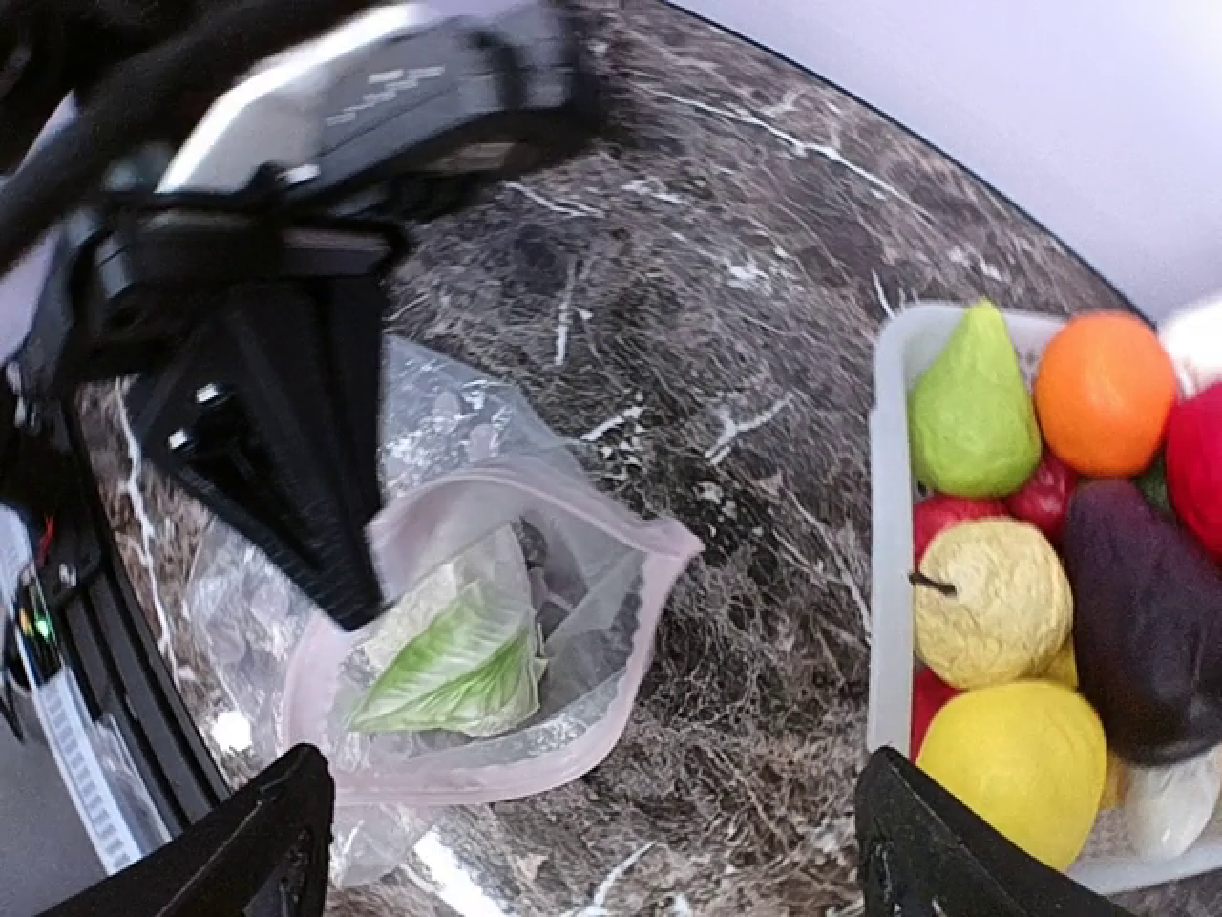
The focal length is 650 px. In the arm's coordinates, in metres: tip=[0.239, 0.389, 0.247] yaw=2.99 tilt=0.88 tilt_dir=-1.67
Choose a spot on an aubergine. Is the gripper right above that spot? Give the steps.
Aubergine: pixel (1148, 583)
Where the gripper would land: (628, 759)
Offset right in the picture ~ 0.190 m
Offset up in the picture ~ 0.039 m
Picture right, in the arm's axes = (cos(yaw), sin(yaw)) = (cos(2.99), sin(2.99)) = (-0.989, 0.151)
Picture up, in the arm's axes = (-sin(yaw), cos(yaw)) = (-0.151, -0.989)
Move = offset right * picture right + offset up * picture up = 0.190 * (-0.989, 0.151) + 0.039 * (-0.151, -0.989) = (-0.194, -0.010) m
New position = tip + move = (0.239, 0.389) + (-0.194, -0.010) = (0.045, 0.379) m
Distance to move = sqrt((-0.194)**2 + (-0.010)**2) = 0.194 m
Lined up (within 0.02 m)? 0.194 >= 0.02, so no
